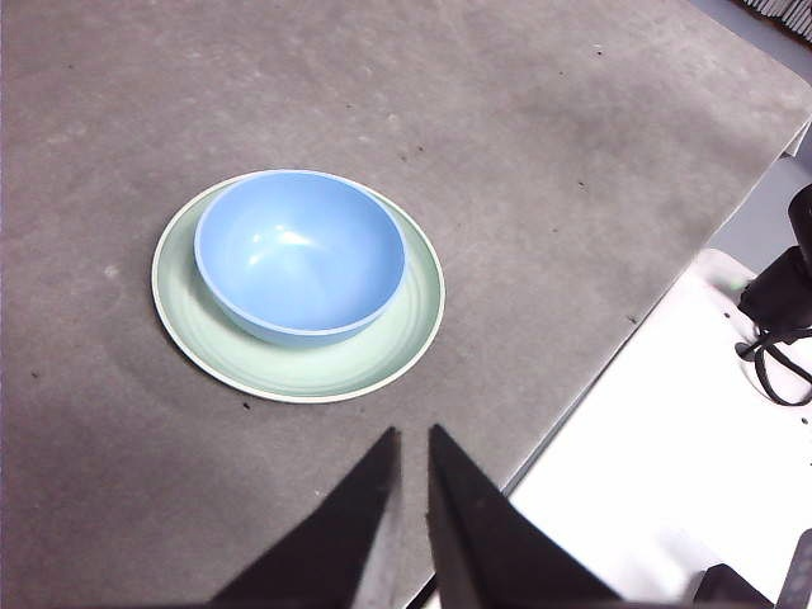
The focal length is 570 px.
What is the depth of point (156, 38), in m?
0.55
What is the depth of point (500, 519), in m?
0.08
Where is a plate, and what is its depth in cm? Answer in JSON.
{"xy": [406, 333], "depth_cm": 41.7}
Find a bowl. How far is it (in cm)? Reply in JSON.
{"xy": [300, 254], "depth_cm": 44.2}
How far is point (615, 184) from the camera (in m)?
0.59
